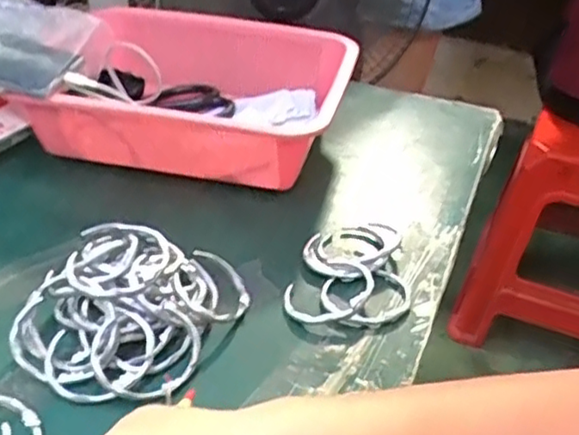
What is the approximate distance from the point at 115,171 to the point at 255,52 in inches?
7.31

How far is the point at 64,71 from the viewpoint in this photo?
55.5 cm

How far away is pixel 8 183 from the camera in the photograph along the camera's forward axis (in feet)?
1.959

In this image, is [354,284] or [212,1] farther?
[212,1]

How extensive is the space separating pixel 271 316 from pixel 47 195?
0.843 feet

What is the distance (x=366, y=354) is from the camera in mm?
436

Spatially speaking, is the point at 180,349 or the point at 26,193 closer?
the point at 180,349

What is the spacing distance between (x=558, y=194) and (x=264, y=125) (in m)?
0.833

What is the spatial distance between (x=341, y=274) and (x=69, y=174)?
11.13 inches

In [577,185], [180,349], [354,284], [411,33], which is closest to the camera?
[180,349]

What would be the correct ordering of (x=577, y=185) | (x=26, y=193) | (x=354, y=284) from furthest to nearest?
1. (x=577, y=185)
2. (x=26, y=193)
3. (x=354, y=284)

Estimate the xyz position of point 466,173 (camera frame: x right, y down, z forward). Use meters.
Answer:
(0.169, -0.042, 0.621)

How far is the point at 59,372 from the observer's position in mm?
410

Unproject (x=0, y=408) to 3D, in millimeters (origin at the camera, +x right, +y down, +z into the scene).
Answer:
(-174, 115, 390)

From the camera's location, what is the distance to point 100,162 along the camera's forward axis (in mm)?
602

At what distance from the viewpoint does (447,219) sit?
57.3 cm

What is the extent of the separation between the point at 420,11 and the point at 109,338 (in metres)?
0.623

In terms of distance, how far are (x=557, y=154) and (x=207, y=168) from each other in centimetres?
84.9

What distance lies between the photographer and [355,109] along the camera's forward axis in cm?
71.1

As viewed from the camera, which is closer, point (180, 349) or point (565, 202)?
point (180, 349)

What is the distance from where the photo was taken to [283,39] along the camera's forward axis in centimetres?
67.1

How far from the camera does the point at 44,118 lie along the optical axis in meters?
0.577

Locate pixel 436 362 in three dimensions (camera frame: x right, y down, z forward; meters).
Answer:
(0.346, 0.341, 1.505)
